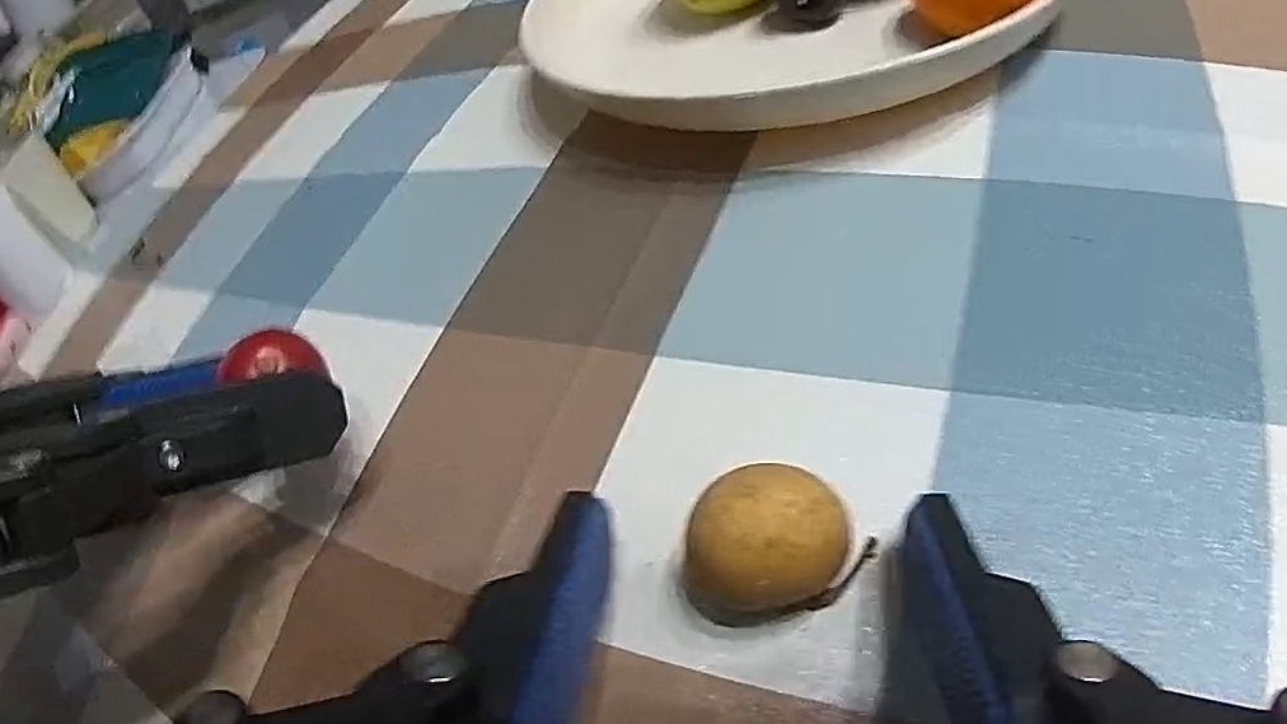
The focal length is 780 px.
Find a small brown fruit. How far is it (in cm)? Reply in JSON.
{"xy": [768, 531], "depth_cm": 11.6}
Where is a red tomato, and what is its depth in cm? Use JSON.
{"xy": [274, 346], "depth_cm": 14.5}
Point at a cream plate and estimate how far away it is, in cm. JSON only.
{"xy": [605, 31], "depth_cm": 27.5}
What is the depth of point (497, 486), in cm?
16.1
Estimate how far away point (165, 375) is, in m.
0.15
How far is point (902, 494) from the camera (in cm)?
13.9
